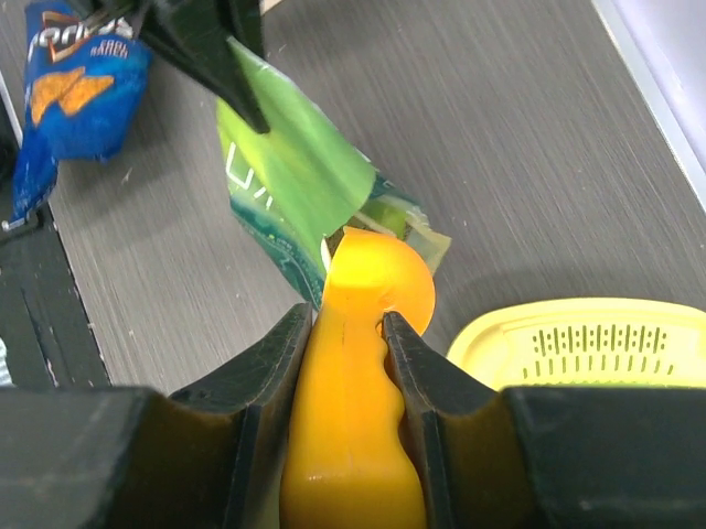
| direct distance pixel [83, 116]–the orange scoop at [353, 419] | 17.5 inches |
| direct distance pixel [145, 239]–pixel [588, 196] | 20.5 inches |
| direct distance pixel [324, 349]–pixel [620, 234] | 19.3 inches |
